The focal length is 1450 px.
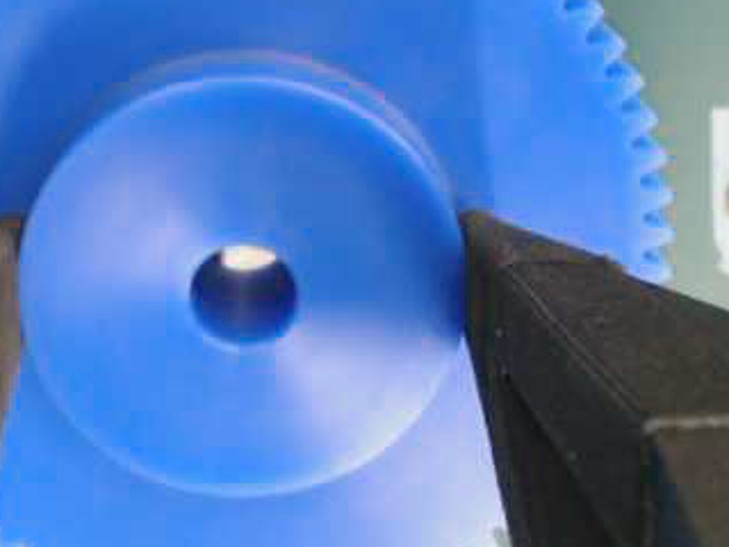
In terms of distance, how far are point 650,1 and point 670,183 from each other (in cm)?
3.5

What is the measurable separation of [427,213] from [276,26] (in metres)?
0.028

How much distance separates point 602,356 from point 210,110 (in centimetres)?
5.1

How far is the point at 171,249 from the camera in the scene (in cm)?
15.2

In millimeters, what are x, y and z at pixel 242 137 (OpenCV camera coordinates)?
(-12, -14, 148)

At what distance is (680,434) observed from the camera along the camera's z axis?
0.102 meters

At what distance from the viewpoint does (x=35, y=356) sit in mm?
156

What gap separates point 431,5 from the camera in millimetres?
159

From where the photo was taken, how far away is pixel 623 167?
168 millimetres

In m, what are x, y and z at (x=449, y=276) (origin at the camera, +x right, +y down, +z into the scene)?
(0.009, 0.000, 0.155)

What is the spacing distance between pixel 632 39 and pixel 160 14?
12.5 cm

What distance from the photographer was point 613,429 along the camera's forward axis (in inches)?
4.27

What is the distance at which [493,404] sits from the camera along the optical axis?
0.152 m

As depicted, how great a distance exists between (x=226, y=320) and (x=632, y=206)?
49mm

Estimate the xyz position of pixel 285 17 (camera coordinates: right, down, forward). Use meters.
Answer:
(-0.009, -0.028, 0.159)

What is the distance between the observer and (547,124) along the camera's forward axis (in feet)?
0.543

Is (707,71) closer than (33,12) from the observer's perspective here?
No

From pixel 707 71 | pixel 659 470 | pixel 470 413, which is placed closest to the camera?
pixel 659 470

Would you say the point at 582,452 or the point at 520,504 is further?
the point at 520,504

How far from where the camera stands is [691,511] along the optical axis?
9.4cm

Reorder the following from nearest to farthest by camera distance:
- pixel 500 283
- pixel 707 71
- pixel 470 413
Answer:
pixel 500 283 < pixel 470 413 < pixel 707 71

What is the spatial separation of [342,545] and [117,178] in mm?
58

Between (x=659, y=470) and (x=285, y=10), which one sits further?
(x=285, y=10)
